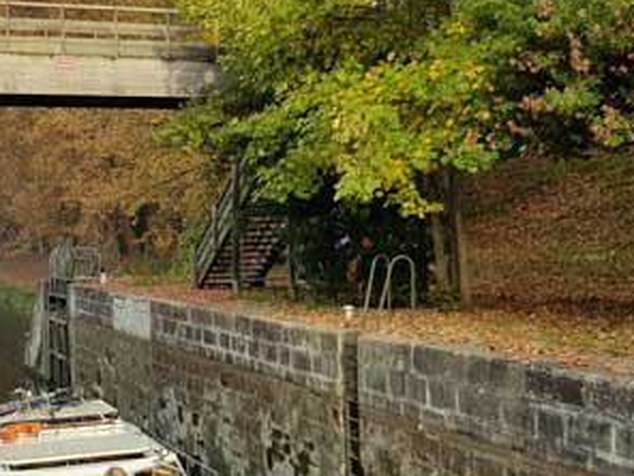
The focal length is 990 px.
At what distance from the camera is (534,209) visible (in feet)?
85.9

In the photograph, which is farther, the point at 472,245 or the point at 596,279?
the point at 472,245

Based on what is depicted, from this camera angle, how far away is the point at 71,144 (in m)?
35.7

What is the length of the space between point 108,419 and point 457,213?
24.5 feet

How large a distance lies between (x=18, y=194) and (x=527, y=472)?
41.6 m

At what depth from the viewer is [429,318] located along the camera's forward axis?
1644 centimetres

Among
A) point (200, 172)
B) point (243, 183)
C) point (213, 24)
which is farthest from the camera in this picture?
point (200, 172)

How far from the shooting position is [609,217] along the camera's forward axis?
23.3m

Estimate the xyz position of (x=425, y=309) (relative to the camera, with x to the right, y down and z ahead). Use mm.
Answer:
(1899, 1283, 17843)

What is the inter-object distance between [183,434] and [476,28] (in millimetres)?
10583

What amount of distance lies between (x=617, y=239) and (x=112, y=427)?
12.5m

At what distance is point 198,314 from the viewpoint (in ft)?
63.7

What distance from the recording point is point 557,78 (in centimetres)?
1235

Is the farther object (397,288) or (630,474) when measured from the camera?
(397,288)

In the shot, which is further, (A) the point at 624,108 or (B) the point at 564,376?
(A) the point at 624,108

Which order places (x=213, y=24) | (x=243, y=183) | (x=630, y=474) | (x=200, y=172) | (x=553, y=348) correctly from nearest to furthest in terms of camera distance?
(x=630, y=474) → (x=553, y=348) → (x=213, y=24) → (x=243, y=183) → (x=200, y=172)

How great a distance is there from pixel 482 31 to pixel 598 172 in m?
13.3

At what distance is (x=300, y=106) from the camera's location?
16.2m

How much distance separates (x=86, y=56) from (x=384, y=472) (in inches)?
544

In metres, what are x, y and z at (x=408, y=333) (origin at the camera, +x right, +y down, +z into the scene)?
(1.29, 1.38, 14.40)

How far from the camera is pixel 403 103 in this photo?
1544cm

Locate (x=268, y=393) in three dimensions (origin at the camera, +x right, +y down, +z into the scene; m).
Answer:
(-0.81, 2.56, 16.22)

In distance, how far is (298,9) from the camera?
1684 centimetres
